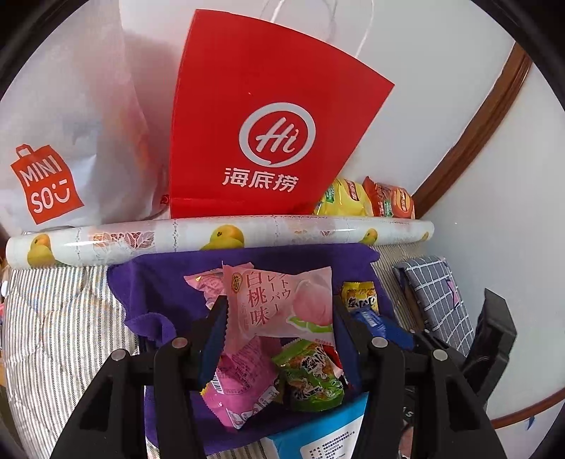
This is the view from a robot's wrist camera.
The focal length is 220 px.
[request] What's the range from the camera to the pink peach-flavoured packet at column 283, row 304? (Unit: millimeters)
[reply] 110
[request] Which of point column 161, row 76 and point column 421, row 330 is at the greater distance from the camera?
[reply] point column 421, row 330
[request] What's the camera's distance to the green packet at column 311, row 378? (Unit: millimeters)
[reply] 171
[request] How far is the purple cloth at column 170, row 279 from me, looking through this camera? (Unit: millimeters)
[reply] 218
[request] How far back from the lens is point column 189, row 184? (Unit: millimeters)
[reply] 238
[request] Give the depth of point column 147, row 370 relative to the camera. (Unit: millimeters)
[reply] 60
[request] Estimate how far the green packet at column 311, row 378 lies from point column 161, row 76 in the physical scene. (Unit: millimeters)
[reply] 391
